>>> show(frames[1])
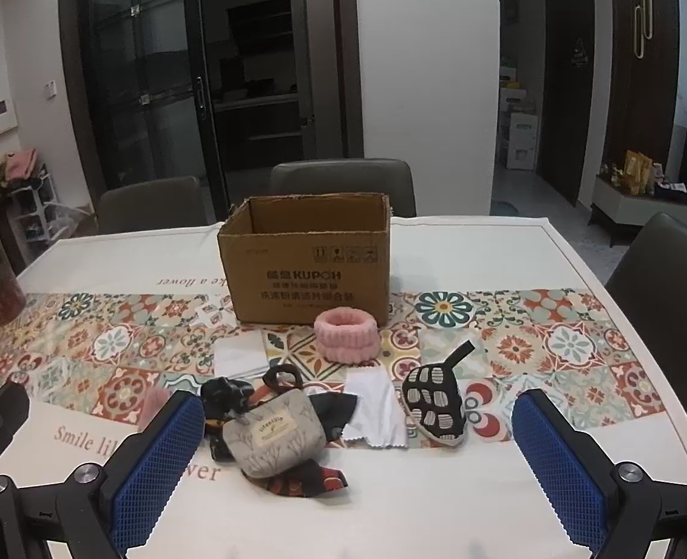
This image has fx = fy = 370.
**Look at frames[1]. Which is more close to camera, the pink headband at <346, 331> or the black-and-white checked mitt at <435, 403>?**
The closer one is the black-and-white checked mitt.

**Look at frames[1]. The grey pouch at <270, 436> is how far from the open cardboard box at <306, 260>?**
About 22.5 centimetres.

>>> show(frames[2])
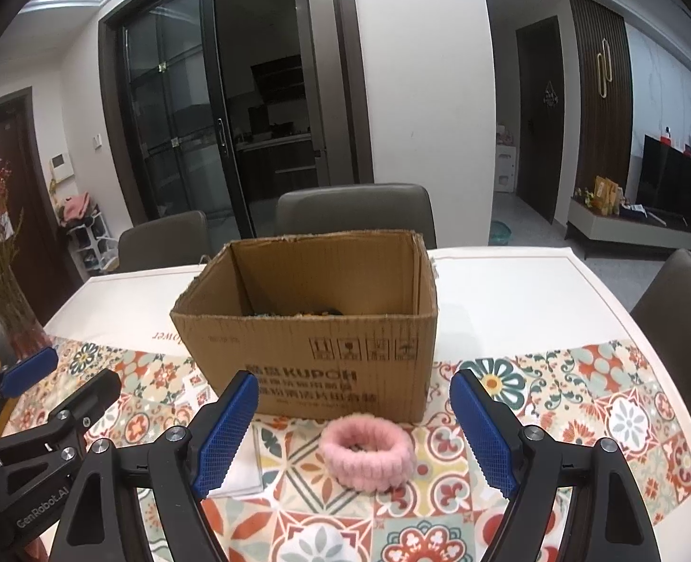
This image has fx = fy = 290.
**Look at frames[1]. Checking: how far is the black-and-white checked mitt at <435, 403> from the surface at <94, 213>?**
Best guess: 215.6 centimetres.

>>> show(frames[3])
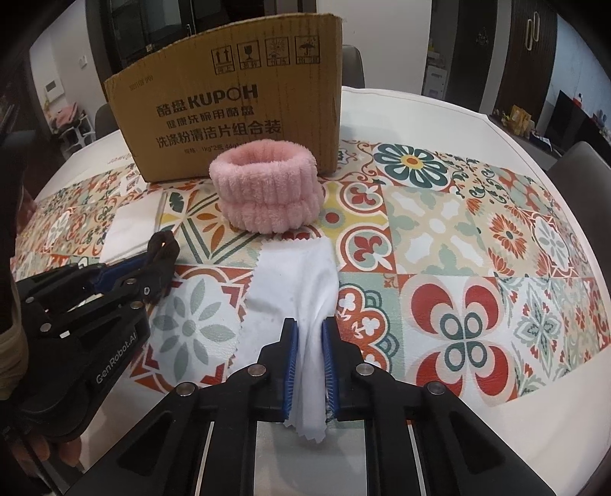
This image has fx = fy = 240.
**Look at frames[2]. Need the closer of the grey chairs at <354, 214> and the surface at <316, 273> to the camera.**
The nearer one is the surface at <316, 273>.

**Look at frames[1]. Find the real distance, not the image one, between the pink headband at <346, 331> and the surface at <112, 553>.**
I'd say 41.4 centimetres.

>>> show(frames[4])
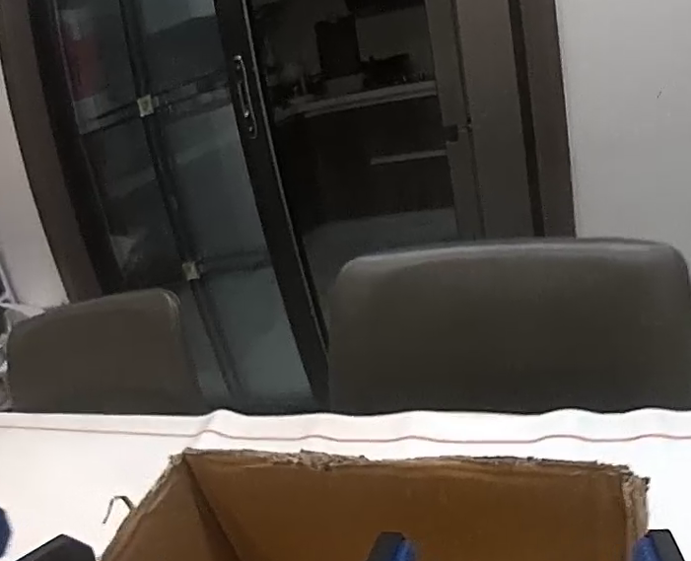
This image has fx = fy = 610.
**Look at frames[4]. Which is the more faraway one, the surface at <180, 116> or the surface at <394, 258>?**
The surface at <180, 116> is farther.

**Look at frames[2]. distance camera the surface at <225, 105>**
Roughly 121.7 centimetres.

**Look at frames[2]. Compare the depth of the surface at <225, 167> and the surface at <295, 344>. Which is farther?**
The surface at <225, 167> is further away.

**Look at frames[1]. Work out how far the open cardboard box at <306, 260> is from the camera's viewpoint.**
That's 47.8 centimetres.

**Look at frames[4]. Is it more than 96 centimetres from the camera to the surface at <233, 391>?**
yep

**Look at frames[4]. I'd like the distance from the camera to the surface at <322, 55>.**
The surface at <322, 55> sits about 351.2 centimetres away.

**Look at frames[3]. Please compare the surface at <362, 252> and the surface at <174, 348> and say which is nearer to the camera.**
the surface at <174, 348>

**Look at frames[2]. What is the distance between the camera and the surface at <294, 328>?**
Approximately 20.7 centimetres.

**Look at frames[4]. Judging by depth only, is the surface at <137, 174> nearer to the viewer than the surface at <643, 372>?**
nope

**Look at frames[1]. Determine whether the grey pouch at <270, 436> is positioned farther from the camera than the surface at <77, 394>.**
nope

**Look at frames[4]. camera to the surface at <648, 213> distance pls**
It's roughly 113.5 centimetres from the lens.

